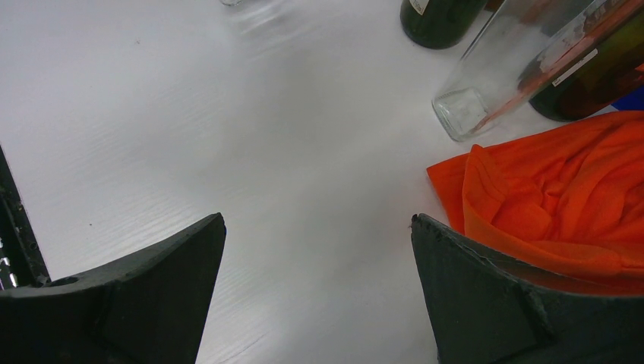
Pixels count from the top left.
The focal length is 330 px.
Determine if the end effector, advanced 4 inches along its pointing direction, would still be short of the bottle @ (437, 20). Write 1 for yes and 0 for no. 1
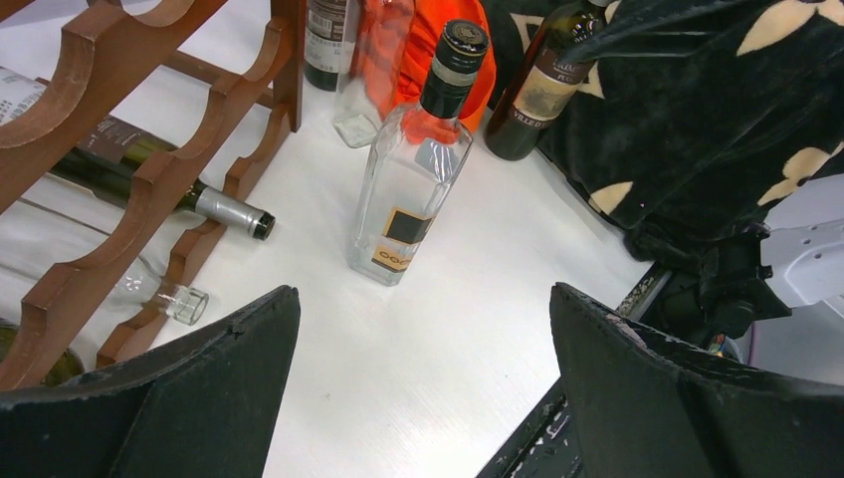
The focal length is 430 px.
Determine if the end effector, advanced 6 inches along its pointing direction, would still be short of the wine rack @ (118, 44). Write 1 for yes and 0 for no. 0
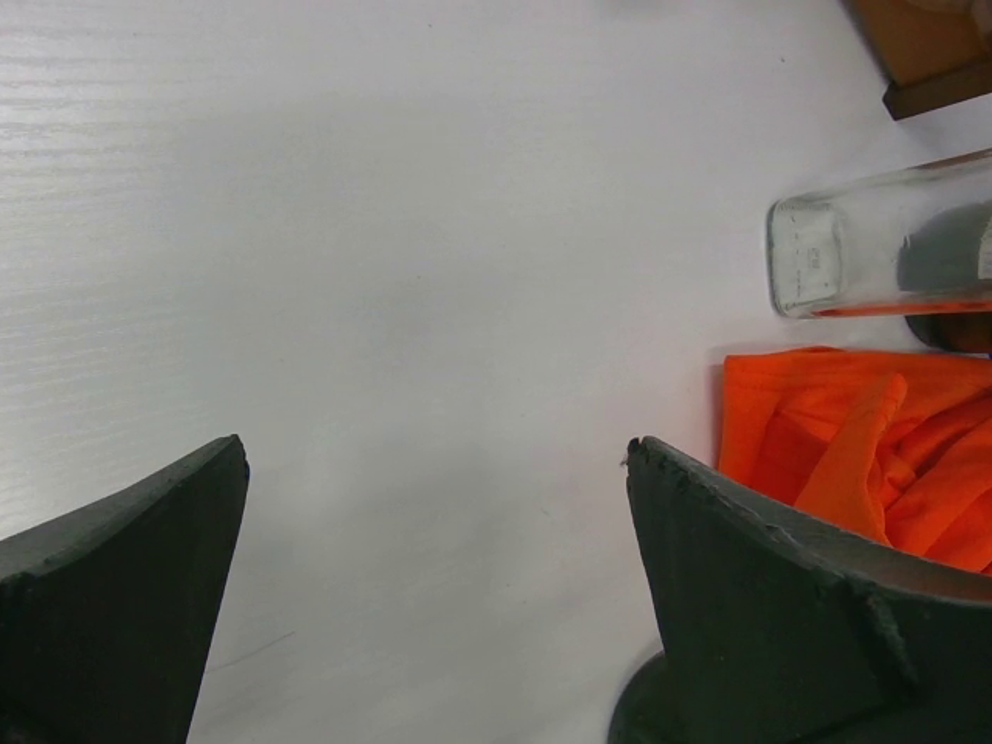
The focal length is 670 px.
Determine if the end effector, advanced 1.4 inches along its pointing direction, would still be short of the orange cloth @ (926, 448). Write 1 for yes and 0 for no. 1
